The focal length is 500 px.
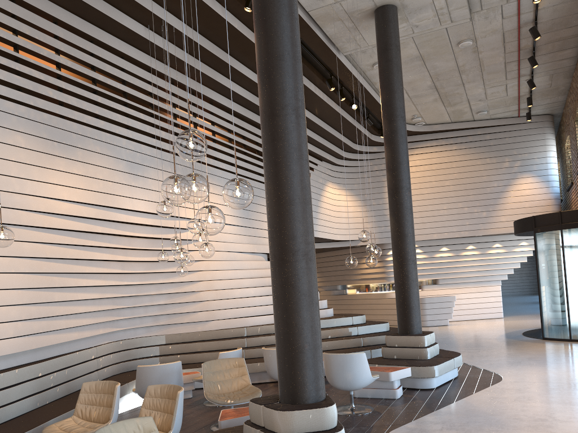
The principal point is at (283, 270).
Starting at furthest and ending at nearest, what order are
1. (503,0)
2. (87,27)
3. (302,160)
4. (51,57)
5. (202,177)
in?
(503,0) > (87,27) > (51,57) > (302,160) > (202,177)

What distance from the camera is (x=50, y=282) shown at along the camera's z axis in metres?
6.12

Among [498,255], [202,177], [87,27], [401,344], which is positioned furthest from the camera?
[498,255]

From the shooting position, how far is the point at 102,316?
7.44 meters

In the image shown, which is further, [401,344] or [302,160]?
[401,344]

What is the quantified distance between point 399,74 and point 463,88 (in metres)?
5.13

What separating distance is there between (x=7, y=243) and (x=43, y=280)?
8.10ft

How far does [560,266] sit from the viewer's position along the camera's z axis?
10.7 metres

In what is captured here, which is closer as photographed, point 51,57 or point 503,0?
point 51,57

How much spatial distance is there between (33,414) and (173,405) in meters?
2.07

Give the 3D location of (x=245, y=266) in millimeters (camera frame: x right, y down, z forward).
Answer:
(-745, -78, 9917)

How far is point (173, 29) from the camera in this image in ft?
24.6

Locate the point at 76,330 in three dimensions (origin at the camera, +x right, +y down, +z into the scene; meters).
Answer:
(-2.83, 0.82, 6.82)

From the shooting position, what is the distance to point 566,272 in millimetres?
10572

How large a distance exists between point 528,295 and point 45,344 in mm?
28561

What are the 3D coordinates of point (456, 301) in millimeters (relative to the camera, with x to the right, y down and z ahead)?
(5766, 1036, 16573)

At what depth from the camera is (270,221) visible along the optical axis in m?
3.97

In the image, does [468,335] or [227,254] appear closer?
[227,254]

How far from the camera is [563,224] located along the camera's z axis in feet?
34.7

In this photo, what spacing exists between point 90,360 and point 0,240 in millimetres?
3966

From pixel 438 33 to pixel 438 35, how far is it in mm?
87

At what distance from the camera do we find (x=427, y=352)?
7.52 m

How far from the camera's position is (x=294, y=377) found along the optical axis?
12.7ft
